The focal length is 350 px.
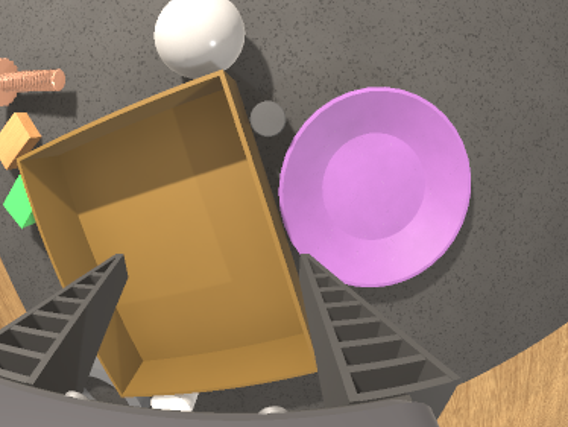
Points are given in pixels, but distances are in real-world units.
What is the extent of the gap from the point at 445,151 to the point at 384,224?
79 mm

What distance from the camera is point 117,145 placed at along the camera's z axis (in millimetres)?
270

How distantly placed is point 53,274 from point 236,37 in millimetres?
298

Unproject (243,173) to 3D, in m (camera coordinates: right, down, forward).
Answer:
(-0.032, -0.032, 0.276)

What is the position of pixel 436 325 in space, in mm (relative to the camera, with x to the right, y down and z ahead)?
(154, 115, 315)

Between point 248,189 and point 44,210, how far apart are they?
0.573ft

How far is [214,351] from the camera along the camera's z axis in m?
0.318

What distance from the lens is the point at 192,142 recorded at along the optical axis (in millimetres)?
270

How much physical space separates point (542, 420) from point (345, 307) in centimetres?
242.2

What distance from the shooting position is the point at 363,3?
24.4 centimetres

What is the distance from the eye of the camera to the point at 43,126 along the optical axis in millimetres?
269

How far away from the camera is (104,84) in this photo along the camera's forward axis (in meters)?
0.260

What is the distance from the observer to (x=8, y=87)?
0.230 metres

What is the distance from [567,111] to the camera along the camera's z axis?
0.263 m
